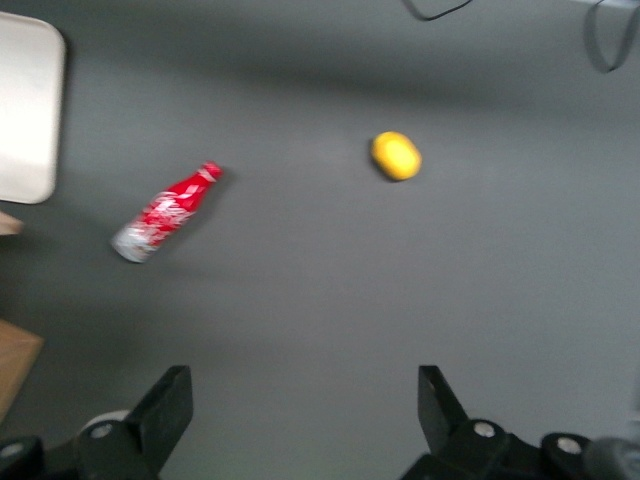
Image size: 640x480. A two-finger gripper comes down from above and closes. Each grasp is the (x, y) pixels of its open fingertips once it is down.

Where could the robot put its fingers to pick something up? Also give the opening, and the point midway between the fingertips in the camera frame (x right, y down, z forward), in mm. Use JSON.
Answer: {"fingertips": [[384, 182], [403, 131]], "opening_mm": 86, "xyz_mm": [110, -133, 611]}

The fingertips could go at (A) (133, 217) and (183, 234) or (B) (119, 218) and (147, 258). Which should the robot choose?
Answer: A

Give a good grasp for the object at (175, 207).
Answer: [[155, 193], [189, 228]]

